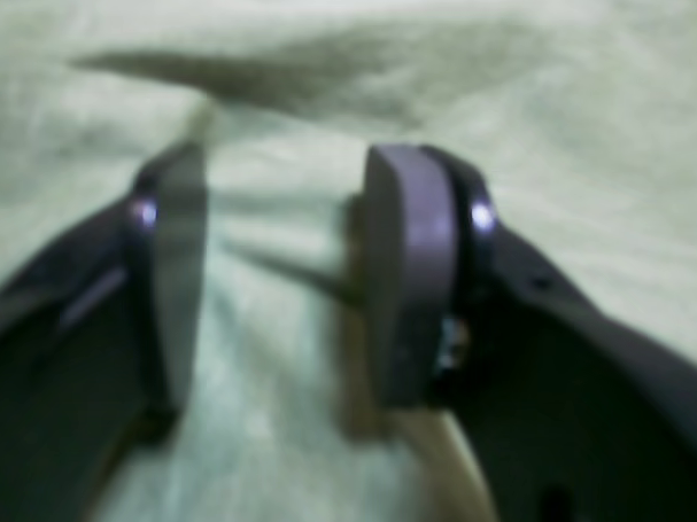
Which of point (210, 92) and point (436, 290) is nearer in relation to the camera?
point (436, 290)

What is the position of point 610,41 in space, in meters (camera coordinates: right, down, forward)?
(0.058, -0.049, 0.142)

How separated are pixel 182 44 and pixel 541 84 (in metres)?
0.076

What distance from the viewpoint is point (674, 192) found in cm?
13.7

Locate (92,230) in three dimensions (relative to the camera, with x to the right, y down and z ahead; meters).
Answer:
(-0.036, -0.004, 0.085)

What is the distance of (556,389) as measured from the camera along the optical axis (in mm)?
78

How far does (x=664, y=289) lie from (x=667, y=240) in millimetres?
11

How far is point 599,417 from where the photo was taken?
7.1 centimetres

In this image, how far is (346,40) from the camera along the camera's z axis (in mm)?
124

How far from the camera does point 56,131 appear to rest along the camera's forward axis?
111mm

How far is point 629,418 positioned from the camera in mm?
67

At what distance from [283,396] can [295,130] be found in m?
0.052

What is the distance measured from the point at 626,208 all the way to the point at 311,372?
0.075 metres

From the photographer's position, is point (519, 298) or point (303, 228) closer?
point (519, 298)

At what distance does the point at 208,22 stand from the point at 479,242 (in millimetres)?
75

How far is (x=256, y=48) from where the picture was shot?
4.79 inches

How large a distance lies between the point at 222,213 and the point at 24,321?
0.052 metres

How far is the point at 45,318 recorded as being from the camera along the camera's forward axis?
7.1cm

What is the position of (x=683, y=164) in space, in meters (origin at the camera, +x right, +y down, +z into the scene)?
(0.071, -0.021, 0.139)

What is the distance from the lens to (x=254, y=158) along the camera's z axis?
0.121m

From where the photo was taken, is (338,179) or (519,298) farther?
(338,179)
